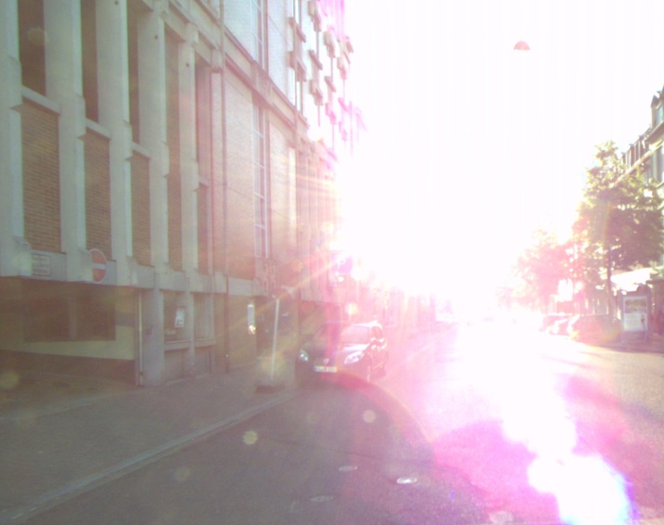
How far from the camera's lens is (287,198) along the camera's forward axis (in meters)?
21.6

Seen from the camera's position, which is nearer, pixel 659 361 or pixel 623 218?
pixel 659 361

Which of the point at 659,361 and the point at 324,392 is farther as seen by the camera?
the point at 659,361

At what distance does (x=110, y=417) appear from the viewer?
10.4m

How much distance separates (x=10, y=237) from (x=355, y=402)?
6041mm

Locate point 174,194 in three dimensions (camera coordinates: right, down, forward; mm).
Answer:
(-3289, -1472, 14404)

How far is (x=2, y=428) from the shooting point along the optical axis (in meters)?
9.65

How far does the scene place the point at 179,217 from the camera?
47.6ft

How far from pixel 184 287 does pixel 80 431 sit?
207 inches

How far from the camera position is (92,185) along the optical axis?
11.7 m

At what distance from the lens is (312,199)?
82.2 feet

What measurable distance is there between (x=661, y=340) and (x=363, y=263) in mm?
17328

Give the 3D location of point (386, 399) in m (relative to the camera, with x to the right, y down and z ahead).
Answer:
(1.20, 2.81, 11.49)

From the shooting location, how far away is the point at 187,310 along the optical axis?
563 inches

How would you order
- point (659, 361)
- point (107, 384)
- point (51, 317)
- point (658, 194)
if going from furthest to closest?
point (658, 194) > point (51, 317) > point (659, 361) > point (107, 384)

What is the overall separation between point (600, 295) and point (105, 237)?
48.8 meters

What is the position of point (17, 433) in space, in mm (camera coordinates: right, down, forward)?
(-4236, 2486, 9215)

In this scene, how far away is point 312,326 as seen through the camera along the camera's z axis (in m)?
31.9

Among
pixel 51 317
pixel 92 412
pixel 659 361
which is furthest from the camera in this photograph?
pixel 51 317

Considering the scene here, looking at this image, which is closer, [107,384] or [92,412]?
[92,412]

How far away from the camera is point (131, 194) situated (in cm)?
1246

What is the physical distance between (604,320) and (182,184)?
1003 inches

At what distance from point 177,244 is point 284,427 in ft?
21.3
